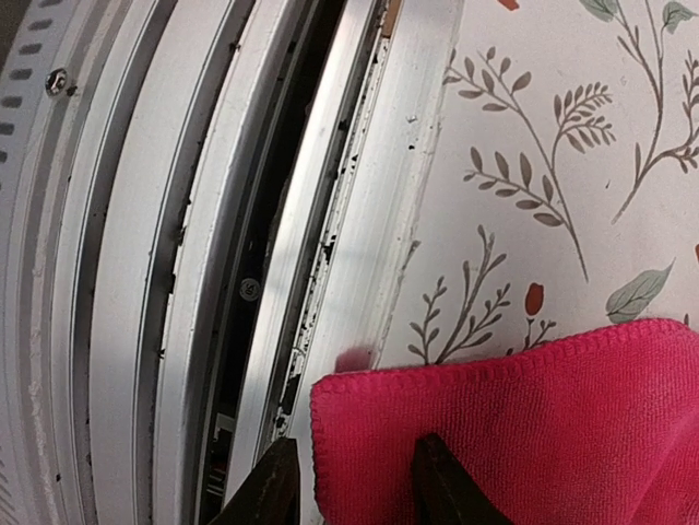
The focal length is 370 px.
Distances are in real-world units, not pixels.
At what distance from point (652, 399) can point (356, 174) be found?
0.374 ft

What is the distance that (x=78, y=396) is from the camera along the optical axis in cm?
10.1

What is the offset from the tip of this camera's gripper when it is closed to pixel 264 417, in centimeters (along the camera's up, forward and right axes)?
(0.4, 1.2, -2.8)

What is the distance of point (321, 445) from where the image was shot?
0.300ft

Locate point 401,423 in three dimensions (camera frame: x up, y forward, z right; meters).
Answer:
(-0.043, 0.090, 0.013)

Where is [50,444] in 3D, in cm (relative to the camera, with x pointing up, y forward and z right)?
(-7.4, 10.2, -12.1)

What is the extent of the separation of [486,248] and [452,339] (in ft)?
0.081

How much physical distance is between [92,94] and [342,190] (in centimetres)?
9.0

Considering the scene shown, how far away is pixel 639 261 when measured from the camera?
0.088 m

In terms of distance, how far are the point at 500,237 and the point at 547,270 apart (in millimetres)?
16

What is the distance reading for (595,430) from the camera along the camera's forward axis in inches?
3.36

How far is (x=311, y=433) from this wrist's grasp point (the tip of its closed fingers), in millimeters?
13

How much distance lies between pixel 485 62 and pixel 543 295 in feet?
0.213

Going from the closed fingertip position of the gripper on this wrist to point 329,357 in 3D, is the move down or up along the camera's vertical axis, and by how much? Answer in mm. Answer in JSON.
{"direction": "up", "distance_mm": 26}

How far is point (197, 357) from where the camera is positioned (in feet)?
0.327

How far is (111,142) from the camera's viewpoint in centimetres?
9.4

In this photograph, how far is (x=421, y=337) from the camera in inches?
3.65

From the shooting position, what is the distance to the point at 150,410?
0.325 ft

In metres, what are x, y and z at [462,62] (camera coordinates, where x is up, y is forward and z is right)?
(0.053, 0.088, 0.030)

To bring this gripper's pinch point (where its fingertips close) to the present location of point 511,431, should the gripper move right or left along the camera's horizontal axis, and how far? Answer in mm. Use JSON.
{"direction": "right", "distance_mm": 42}

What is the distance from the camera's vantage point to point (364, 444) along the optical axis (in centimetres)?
9.0

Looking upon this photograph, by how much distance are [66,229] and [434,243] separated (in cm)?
11.4
